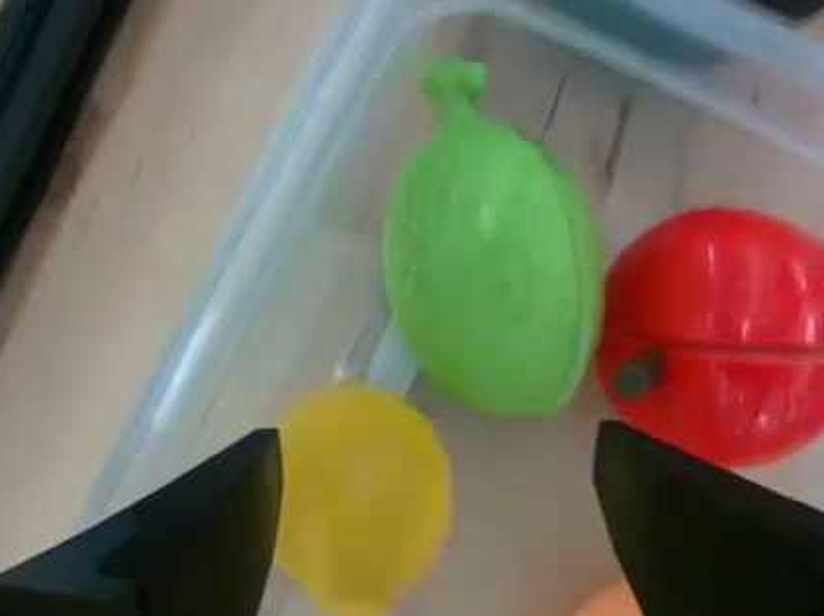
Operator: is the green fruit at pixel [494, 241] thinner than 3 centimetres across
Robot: no
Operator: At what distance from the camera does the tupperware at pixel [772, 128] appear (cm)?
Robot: 18.9 centimetres
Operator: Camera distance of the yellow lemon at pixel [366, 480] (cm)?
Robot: 12.8 centimetres
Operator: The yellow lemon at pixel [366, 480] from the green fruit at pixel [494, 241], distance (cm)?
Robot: 5.4 centimetres
